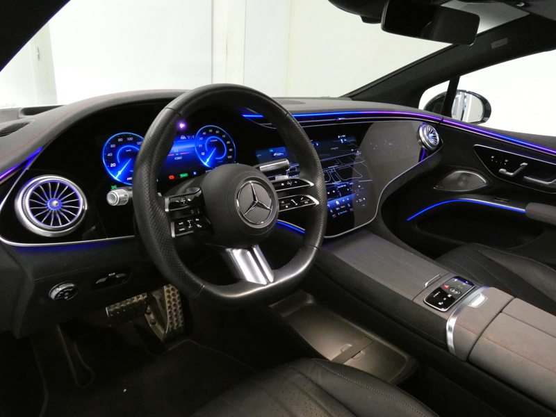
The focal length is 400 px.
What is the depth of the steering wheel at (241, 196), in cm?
66.5
